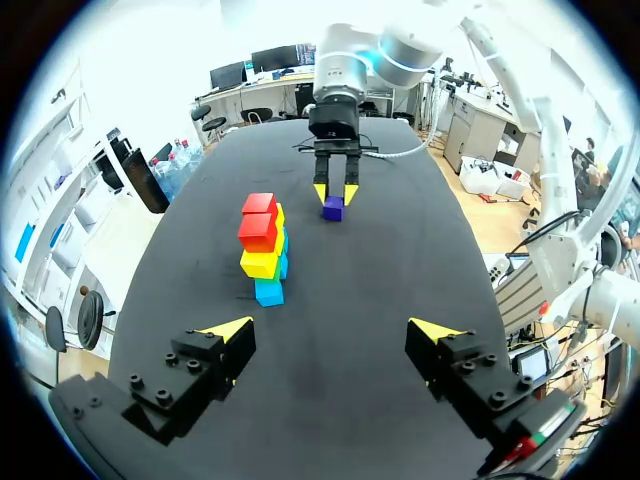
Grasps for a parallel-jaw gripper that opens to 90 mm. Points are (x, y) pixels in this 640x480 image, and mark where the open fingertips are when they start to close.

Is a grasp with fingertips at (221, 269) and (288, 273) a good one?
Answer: No

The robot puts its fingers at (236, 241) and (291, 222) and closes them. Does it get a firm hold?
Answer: Yes

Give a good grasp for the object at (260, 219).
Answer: [[233, 263], [285, 210]]

